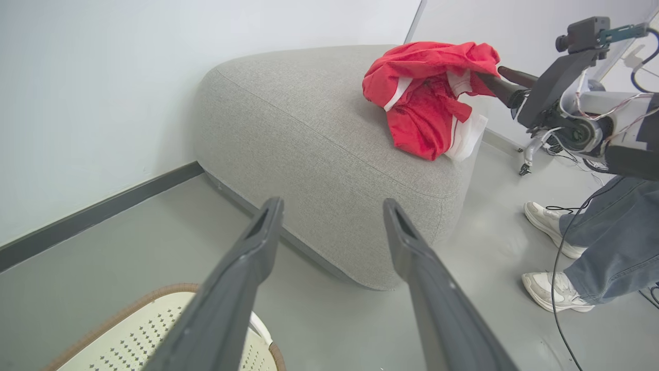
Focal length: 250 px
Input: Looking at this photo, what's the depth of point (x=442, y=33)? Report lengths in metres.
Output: 1.21 m
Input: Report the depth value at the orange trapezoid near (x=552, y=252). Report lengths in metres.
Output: not in the image
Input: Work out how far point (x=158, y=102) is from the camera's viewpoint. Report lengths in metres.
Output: 0.49 m
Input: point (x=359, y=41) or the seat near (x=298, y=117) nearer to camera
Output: the seat near (x=298, y=117)
